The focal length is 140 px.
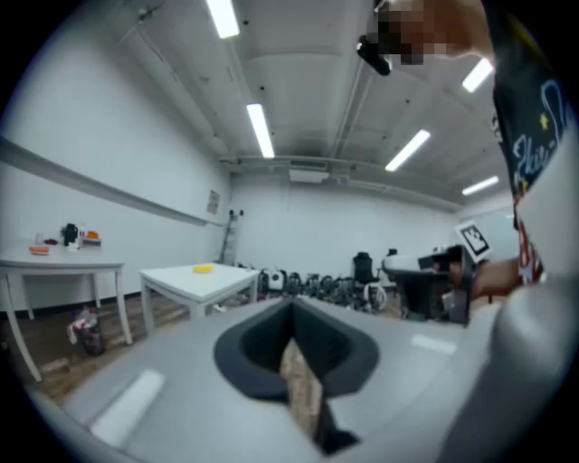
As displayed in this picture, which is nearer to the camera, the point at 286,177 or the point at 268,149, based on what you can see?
the point at 268,149

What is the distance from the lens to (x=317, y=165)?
3062mm

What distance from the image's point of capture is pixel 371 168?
3.539 meters

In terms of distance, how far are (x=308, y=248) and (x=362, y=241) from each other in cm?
159.3

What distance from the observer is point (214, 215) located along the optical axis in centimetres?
332.4

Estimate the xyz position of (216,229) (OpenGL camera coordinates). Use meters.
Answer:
(-2.063, 0.048, -3.520)

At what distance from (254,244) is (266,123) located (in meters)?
2.905

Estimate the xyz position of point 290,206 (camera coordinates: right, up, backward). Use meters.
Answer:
(0.000, 0.696, -3.837)

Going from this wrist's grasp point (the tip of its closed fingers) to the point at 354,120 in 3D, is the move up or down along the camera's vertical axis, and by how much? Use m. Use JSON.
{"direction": "up", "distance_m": 2.203}

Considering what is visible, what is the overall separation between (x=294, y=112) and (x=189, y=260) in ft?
12.233

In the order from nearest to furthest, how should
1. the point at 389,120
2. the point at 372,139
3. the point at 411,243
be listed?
the point at 389,120, the point at 372,139, the point at 411,243

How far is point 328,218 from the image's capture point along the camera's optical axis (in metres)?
3.764

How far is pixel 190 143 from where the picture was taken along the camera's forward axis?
2.041 meters

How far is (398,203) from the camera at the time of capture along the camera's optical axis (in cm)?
374.4

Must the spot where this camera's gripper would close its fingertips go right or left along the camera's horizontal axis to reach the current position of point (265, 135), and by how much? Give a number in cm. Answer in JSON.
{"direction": "left", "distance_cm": 44.4}

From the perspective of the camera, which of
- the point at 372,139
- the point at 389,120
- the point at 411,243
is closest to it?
the point at 389,120

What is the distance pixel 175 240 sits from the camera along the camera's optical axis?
2.185m

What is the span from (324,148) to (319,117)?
969 mm

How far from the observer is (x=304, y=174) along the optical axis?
10.985 ft

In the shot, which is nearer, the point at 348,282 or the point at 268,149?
the point at 268,149

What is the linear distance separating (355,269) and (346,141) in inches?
125.93

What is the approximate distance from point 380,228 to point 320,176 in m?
2.354

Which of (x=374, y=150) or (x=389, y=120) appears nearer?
(x=389, y=120)

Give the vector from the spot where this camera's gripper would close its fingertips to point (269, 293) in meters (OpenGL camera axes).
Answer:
(-0.480, -1.309, -2.681)

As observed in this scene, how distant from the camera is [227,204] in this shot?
389.6 centimetres

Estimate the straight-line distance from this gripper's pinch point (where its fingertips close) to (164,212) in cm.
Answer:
284.2

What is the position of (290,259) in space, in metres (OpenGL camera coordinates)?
(0.000, -0.768, -3.657)
